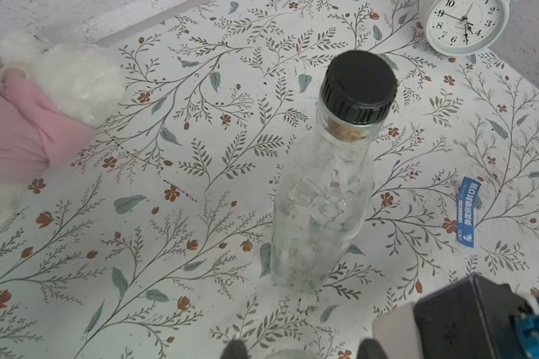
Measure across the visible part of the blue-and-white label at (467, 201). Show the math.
Physical span ≈ 7.6 cm
Opposite edges: (463, 243), (470, 178)
Span in pixels = sqrt((470 - 463)^2 + (243 - 178)^2) = 65 px
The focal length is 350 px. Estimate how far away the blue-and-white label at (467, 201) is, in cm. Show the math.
Depth = focal length * physical span / span in pixels = 350 * 7.6 / 65 = 40.9 cm
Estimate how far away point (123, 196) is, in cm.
37.7
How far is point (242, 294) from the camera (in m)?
0.34
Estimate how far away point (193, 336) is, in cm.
32.4
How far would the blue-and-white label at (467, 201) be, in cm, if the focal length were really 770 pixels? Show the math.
Depth = focal length * physical span / span in pixels = 770 * 7.6 / 65 = 90.0 cm
